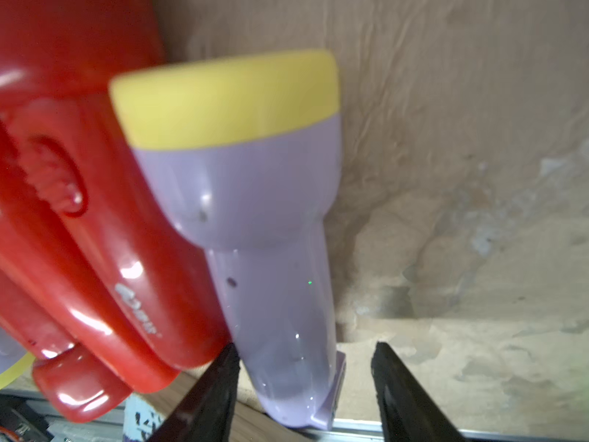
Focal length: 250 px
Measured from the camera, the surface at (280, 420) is 9.5 cm away.
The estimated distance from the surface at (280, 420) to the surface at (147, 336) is 5.6 cm.
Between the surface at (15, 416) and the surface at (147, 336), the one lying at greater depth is the surface at (15, 416).
